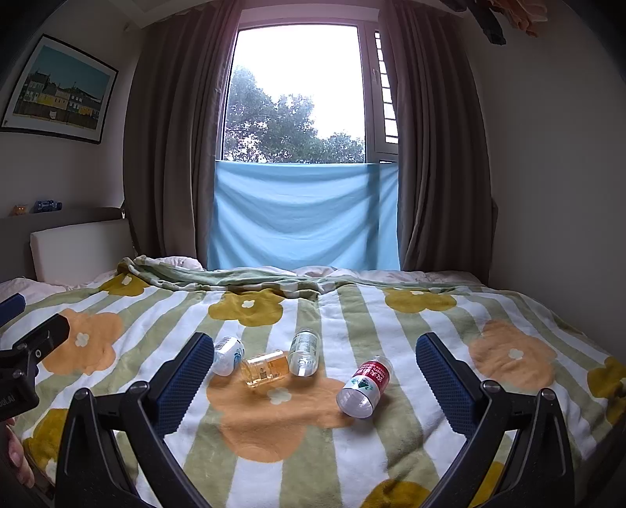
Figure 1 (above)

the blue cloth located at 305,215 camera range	1303mm
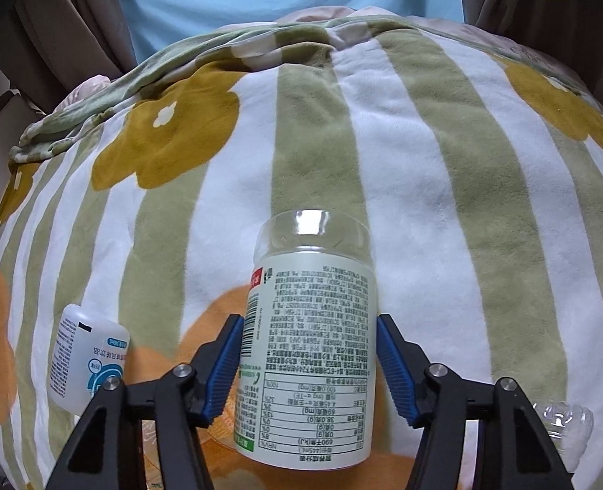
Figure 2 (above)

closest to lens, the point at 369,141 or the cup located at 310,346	the cup located at 310,346
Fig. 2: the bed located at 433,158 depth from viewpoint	174mm
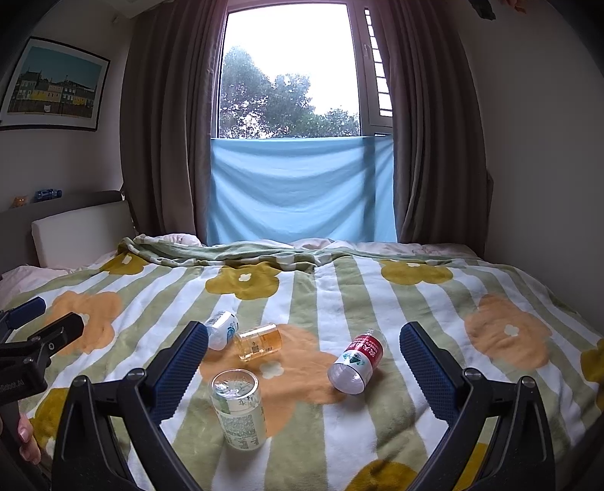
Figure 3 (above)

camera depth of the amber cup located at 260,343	398mm
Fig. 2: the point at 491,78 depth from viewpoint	181mm
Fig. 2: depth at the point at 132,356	155mm
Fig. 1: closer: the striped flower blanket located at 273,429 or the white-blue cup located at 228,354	the striped flower blanket
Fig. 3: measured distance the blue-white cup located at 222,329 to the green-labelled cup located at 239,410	243mm
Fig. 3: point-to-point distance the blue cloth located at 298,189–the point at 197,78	874mm
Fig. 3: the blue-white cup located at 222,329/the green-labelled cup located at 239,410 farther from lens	the blue-white cup
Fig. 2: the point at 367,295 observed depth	104mm
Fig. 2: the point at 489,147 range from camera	160mm
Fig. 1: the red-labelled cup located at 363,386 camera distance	334mm
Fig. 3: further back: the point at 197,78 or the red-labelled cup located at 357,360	the point at 197,78
